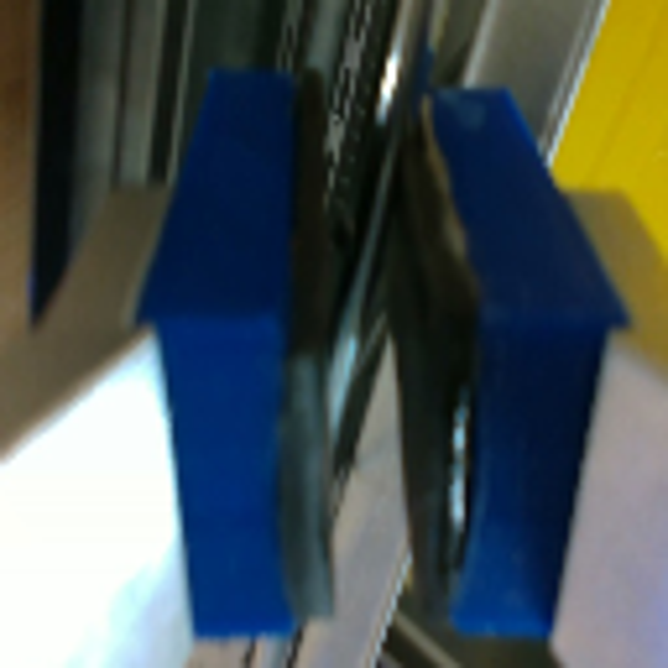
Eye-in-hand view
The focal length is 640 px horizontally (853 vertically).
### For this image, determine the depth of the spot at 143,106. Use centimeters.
18.2 centimeters

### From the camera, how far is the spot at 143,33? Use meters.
0.174 meters

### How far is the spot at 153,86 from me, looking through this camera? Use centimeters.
18.0 centimeters

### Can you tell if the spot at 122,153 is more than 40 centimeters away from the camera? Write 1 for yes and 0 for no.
0

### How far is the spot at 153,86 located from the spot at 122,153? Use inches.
0.7 inches

